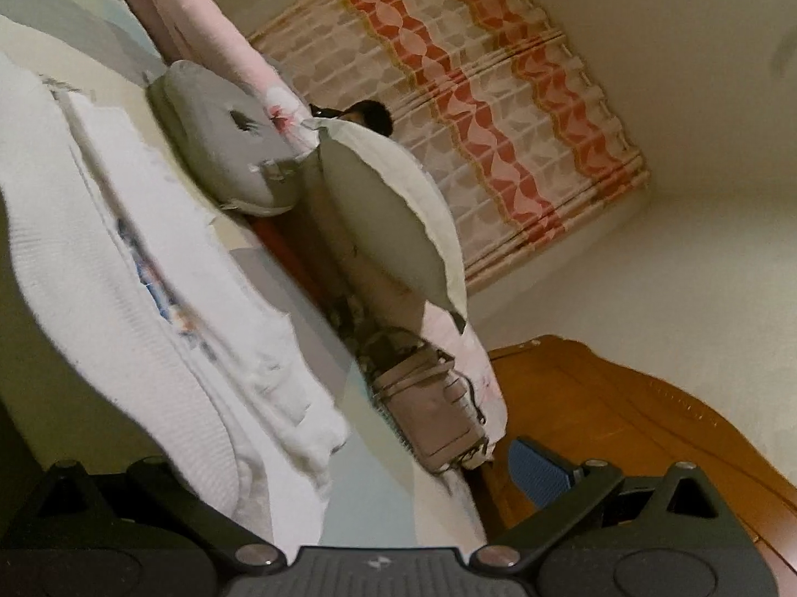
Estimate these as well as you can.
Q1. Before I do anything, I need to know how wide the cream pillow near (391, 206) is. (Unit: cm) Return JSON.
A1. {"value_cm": 18.1}

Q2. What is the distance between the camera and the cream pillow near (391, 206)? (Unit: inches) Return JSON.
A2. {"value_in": 25.1}

